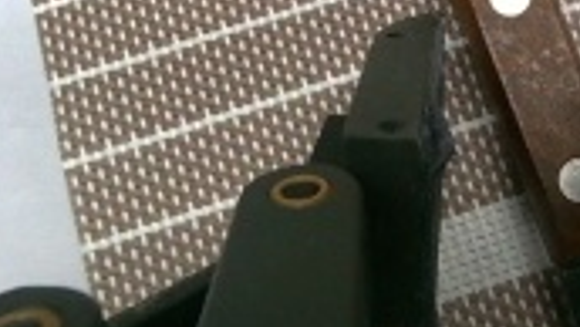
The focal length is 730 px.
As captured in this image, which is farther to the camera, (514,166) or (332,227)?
(514,166)

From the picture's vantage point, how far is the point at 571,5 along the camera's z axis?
106 millimetres

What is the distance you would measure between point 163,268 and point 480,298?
0.153ft

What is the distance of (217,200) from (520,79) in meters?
0.050

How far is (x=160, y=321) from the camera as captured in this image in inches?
2.65

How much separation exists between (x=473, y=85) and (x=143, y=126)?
5.1 cm

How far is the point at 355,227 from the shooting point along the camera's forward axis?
6.4 centimetres

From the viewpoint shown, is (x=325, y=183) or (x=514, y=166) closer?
(x=325, y=183)

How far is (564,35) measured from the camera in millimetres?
89

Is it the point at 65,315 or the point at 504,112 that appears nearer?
the point at 65,315

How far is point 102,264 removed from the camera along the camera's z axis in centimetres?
11.9

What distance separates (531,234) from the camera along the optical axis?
105mm

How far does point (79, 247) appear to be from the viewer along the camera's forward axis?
4.72 inches

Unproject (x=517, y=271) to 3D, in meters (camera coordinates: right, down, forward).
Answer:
(0.033, 0.016, 0.105)

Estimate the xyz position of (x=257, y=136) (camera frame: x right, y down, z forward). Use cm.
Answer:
(-0.4, -0.4, 11.5)

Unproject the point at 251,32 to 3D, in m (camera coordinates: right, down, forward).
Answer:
(-0.006, -0.021, 0.117)

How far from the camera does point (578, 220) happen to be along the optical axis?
8.8cm

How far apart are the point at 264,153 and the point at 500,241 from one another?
0.124 feet

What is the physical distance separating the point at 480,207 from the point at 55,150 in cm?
6.5

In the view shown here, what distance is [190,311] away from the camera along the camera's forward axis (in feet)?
0.227
